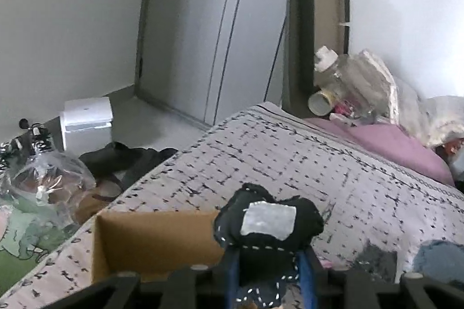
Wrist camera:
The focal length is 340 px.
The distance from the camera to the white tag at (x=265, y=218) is 15.5 centimetres.
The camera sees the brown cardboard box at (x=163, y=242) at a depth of 32.7 centimetres.
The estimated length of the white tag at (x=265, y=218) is 2.3 centimetres.
